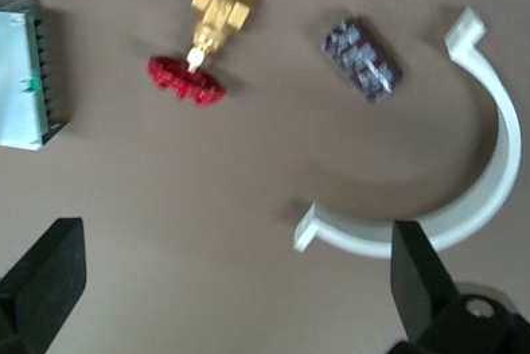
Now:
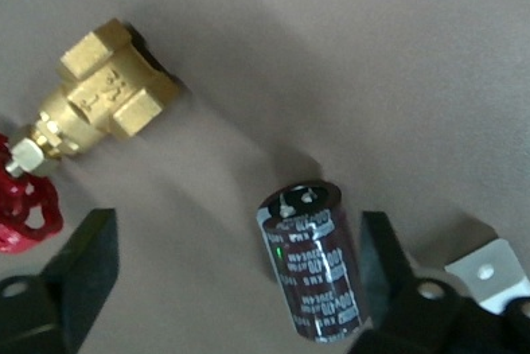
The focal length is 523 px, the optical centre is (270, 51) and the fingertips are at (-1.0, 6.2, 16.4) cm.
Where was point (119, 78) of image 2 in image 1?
[222, 1]
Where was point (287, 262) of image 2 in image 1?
[343, 63]
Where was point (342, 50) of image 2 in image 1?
out of view
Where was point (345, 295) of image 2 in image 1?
[380, 67]
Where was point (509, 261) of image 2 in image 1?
[471, 17]
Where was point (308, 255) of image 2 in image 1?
[352, 55]
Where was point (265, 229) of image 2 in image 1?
[326, 51]
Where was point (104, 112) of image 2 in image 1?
[222, 21]
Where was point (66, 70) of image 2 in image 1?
[196, 9]
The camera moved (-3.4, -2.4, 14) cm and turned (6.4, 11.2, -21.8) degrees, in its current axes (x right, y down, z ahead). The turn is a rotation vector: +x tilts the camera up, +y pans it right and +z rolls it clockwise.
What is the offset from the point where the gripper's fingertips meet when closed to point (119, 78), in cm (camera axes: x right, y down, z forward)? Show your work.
Match in image 1: (222, 1)
Lens distortion: small
Corrected for the turn = (222, 1) rotated by (-6.4, -11.2, 21.8) degrees = (131, 23)
Parallax in y = 23 - 78 = -55 px
Pixels from centre = 23 - 51 = -28 px
Depth = (focal length × move down - pixels from centre × move ahead) / parallax = (523 × (-2.4) - (-28) × 14) / (-55) = (-1255.2 - (-392)) / (-55) = -863.2 / (-55) = 15.7 cm
Right of the camera = (x - centre x) × depth / focal length = (119 - 270) × 15.7 / 523 = -4.5 cm
Down from the camera = (y - centre y) × depth / focal length = (78 - 51) × 15.7 / 523 = 0.8 cm
From the fingertips = (right, down, depth) - fingertips = (-4.5, 0.8, 15.7) - (-1.0, 6.2, 16.4) = (-3.5, -5.4, -0.7) cm
Would closing now pinch that exact spot? no
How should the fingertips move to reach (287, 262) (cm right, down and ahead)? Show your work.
Match in image 1: (343, 63)
Lens distortion: small
Corrected for the turn = (343, 63) rotated by (-6.4, -11.2, 21.8) degrees = (222, 128)
Parallax in y = 128 - 262 = -134 px
Pixels from centre = 128 - 51 = 77 px
Depth = (focal length × move down - pixels from centre × move ahead) / parallax = (523 × (-2.4) - 77 × 14) / (-134) = (-1255.2 - 1078) / (-134) = -2333.2 / (-134) = 17.4 cm
Right of the camera = (x - centre x) × depth / focal length = (287 - 270) × 17.4 / 523 = 0.6 cm
Down from the camera = (y - centre y) × depth / focal length = (262 - 51) × 17.4 / 523 = 7.0 cm
From the fingertips = (right, down, depth) - fingertips = (0.6, 7.0, 17.4) - (-1.0, 6.2, 16.4) = (1.6, 0.8, 1.0) cm
Would closing now pinch that exact spot? maybe
